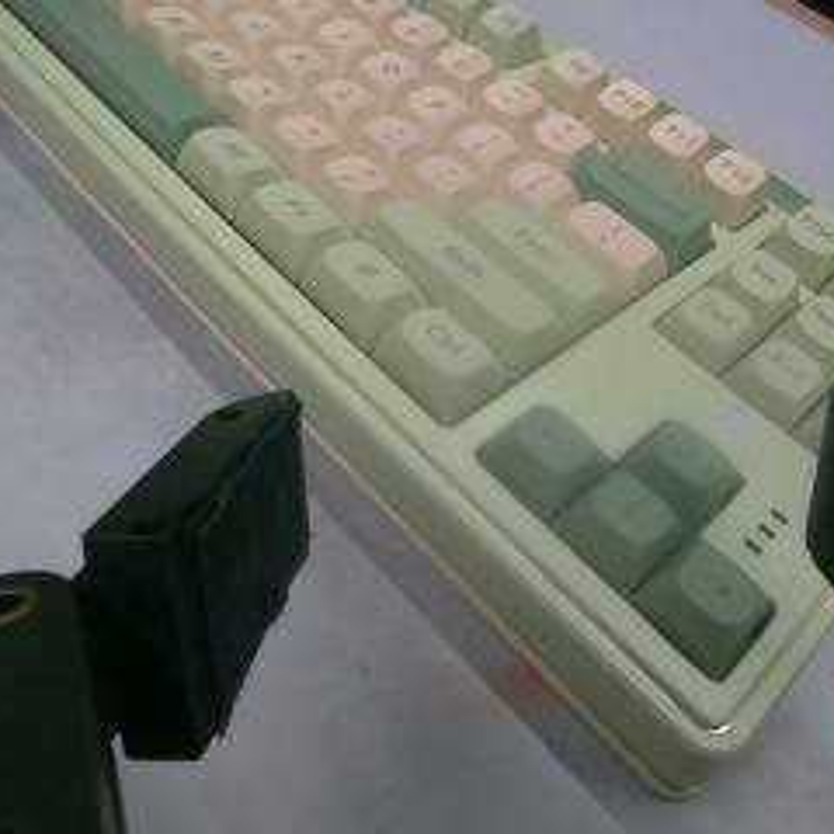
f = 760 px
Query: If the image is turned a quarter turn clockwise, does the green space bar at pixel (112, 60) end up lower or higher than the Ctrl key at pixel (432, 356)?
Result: higher
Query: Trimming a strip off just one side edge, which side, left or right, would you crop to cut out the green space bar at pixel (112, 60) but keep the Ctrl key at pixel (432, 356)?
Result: left
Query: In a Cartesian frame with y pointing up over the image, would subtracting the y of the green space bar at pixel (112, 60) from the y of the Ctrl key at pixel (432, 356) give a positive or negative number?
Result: negative
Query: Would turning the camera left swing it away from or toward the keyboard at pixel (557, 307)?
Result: away from
